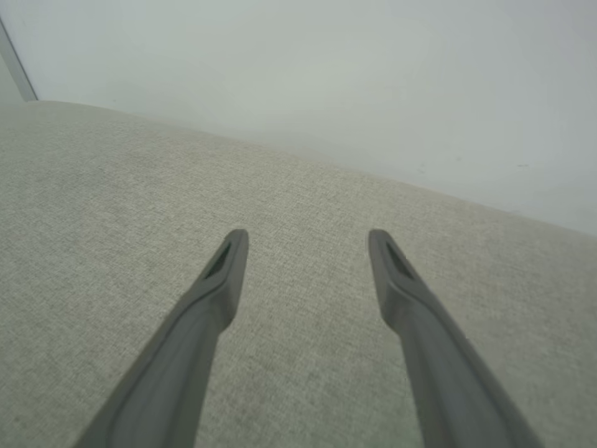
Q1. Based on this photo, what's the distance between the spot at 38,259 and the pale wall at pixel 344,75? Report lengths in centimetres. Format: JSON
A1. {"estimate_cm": 37.2}

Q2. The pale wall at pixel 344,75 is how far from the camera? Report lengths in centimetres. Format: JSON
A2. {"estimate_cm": 39.2}

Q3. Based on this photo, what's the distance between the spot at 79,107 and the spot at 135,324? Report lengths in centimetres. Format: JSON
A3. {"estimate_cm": 40.6}

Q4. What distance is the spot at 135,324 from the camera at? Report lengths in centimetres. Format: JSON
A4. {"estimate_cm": 15.0}

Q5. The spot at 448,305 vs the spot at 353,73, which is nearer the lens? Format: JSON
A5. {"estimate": "spot at 448,305"}

